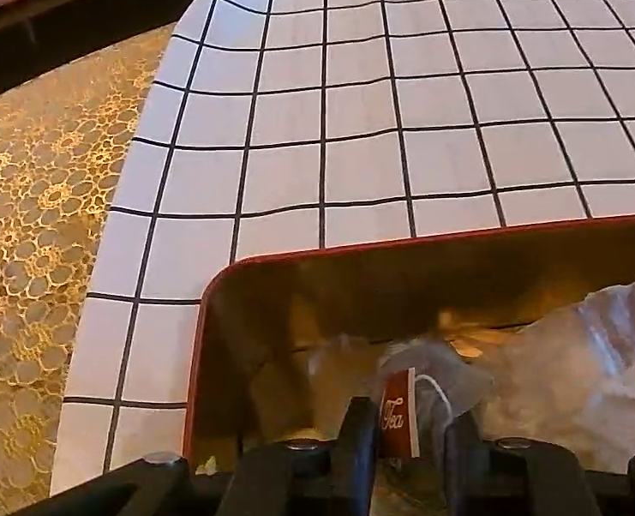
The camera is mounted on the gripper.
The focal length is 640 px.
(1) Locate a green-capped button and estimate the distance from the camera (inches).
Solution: I can't find the green-capped button in this picture.
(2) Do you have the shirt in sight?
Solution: no
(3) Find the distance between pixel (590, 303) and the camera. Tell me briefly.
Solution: 7.1 inches from the camera.
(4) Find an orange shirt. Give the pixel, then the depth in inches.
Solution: I can't answer that: there isn't an orange shirt in the photo.
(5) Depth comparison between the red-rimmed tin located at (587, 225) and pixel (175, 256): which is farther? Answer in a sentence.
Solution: Pixel (175, 256) sits farther back.
